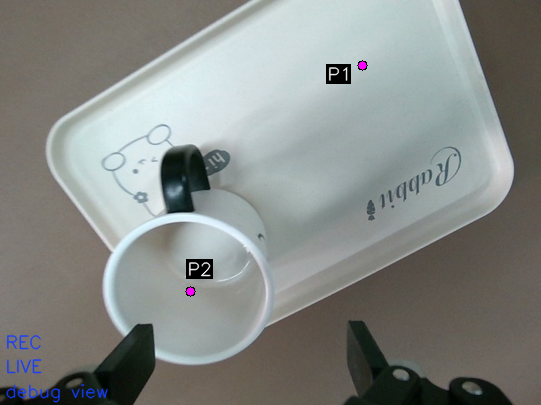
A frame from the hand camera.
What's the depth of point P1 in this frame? 0.236 meters.
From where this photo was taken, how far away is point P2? 0.256 meters.
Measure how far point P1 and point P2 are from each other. 0.214 meters.
